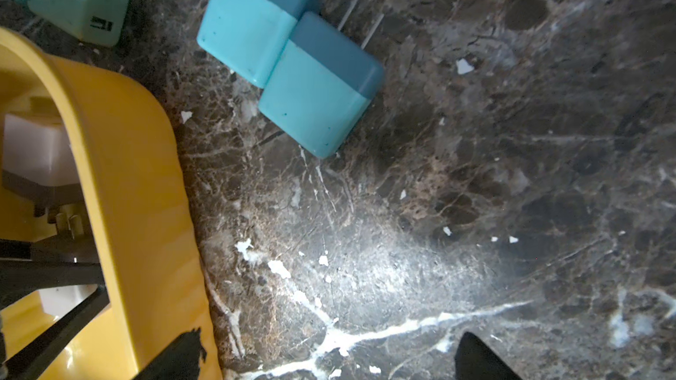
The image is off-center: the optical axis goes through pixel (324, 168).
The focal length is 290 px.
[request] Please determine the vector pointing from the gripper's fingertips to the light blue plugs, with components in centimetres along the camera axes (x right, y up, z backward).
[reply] (-3.4, 11.0, -3.2)
